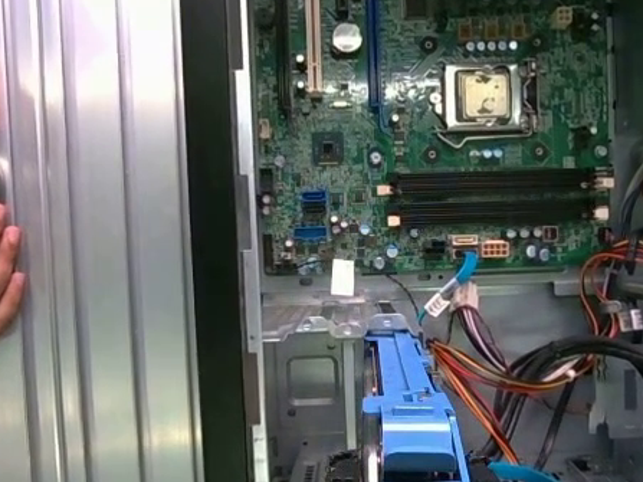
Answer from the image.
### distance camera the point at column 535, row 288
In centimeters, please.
40.4 cm

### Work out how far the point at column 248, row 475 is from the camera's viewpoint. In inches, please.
9.6 in

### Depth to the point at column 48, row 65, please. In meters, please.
0.429 m

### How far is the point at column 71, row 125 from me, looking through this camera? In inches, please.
16.9 in

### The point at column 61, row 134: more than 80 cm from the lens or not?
no

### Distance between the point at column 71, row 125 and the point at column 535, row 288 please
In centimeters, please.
35.8 cm

